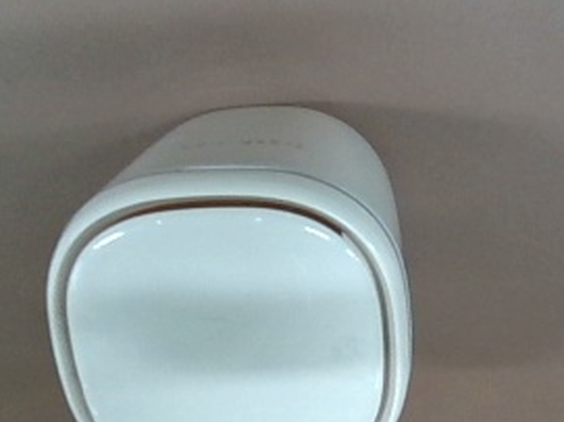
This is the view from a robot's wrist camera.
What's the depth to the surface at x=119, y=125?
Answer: 41.8 cm
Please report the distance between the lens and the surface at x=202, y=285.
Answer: 29.0 cm
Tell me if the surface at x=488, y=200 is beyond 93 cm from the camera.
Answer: no
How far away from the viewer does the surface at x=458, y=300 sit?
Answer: 42.9 cm
